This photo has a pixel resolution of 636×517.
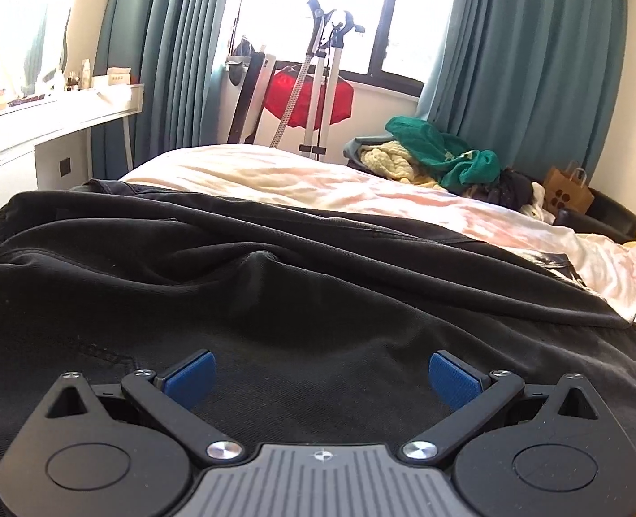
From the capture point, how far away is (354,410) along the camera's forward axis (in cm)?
19.8

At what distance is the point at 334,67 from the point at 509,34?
113.2 cm

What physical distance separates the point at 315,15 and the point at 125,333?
133.0 cm

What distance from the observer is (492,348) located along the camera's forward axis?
0.261 meters

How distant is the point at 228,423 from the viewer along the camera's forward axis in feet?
0.560

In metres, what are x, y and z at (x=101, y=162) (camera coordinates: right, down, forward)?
(-1.326, -0.599, 1.671)

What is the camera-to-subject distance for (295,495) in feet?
0.155

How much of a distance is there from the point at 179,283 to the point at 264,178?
33.5 centimetres

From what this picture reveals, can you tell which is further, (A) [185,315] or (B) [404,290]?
(B) [404,290]

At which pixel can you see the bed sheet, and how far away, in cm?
(365, 189), 60.9 cm

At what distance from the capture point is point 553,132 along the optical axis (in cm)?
154.4

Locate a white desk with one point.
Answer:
(42, 126)

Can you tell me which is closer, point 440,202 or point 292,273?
point 292,273

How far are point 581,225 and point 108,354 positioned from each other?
1.628m

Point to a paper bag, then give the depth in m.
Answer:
(566, 189), 1.498 m

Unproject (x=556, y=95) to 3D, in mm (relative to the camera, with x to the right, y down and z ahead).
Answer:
(1415, -997, 1439)

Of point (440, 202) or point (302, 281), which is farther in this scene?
point (440, 202)

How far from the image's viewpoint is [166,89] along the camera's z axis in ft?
5.175

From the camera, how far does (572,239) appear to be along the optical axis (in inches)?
27.25

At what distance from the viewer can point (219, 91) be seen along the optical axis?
64.46 inches
